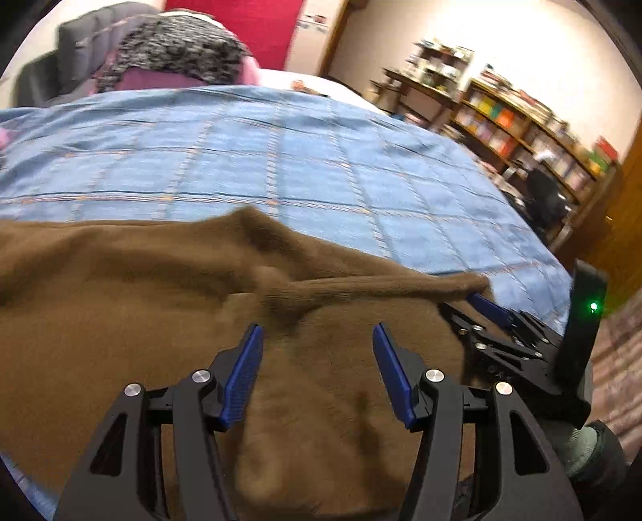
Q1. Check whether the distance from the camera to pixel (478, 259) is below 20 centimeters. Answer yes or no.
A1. no

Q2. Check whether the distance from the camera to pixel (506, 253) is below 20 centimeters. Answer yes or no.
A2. no

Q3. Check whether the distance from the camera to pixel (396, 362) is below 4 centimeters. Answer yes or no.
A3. no

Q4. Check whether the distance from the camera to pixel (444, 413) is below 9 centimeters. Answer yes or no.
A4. yes

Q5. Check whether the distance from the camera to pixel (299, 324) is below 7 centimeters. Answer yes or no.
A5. no

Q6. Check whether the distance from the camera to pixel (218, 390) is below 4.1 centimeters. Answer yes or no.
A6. no

